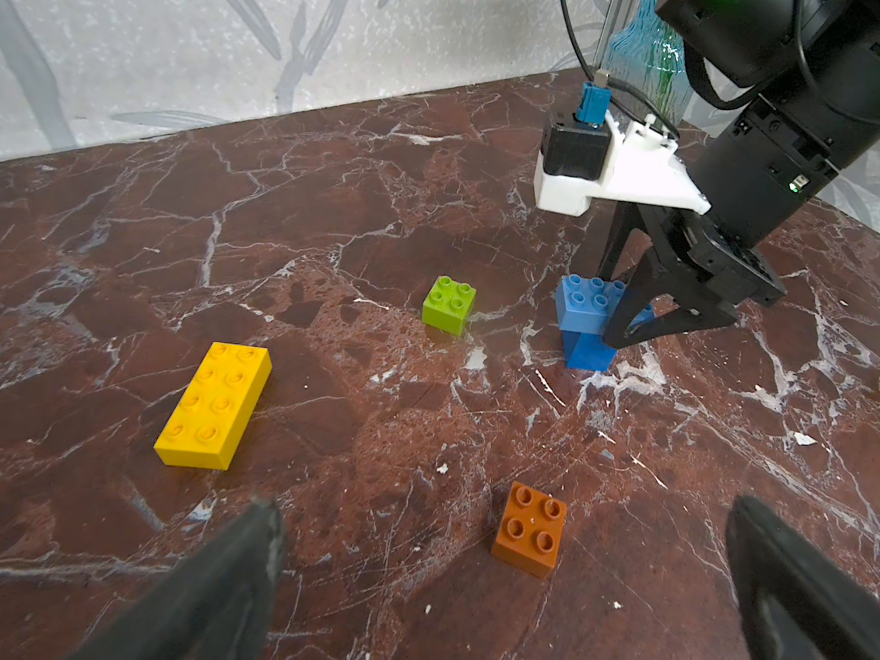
I want to know the distance between the gripper fingertips and the small orange brick at column 526, row 545.
A: 23.8 centimetres
B: 15.5 centimetres

B

What lateral offset do the fingertips have to make up to be aligned with the small blue cube brick at column 587, row 298?
A: right: 5.7 centimetres
B: left: 5.7 centimetres

A

the small green brick at column 447, row 306 less than 20 centimetres from the end effector fingertips
A: Yes
B: No

B

Question for the scene: gripper goes 10 centimetres ahead in its facing direction — is the small blue cube brick at column 587, row 298 still beyond it?
A: No
B: Yes

B

